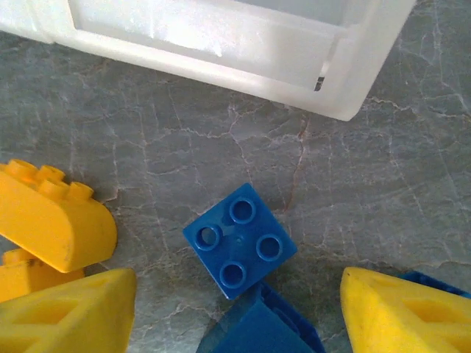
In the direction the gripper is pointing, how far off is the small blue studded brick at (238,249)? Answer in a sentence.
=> Depth-wise, along the approach, the small blue studded brick at (238,249) lies in front of the fingers by 0.5 in.
